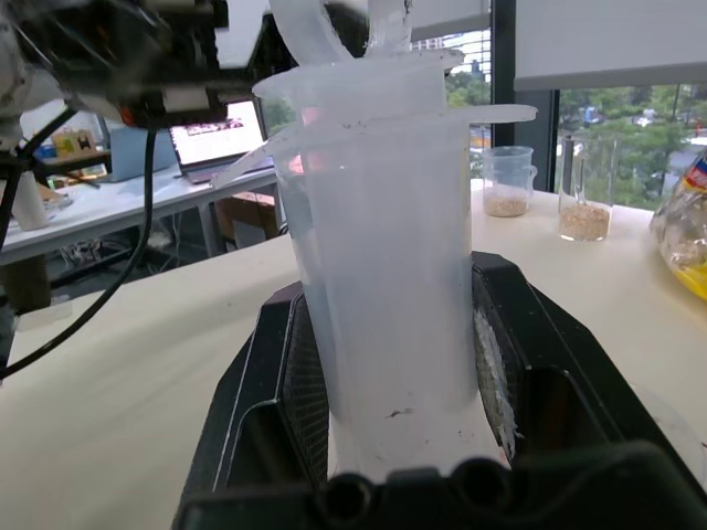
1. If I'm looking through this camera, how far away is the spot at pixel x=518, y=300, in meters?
0.071 meters
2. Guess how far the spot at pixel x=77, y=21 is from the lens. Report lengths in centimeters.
14.3 centimeters
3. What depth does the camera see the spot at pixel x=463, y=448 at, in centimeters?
8.2 centimeters
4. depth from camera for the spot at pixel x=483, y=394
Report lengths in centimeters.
8.3 centimeters
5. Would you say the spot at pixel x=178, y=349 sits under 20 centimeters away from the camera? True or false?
false
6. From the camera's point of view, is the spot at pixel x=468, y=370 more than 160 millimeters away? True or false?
false
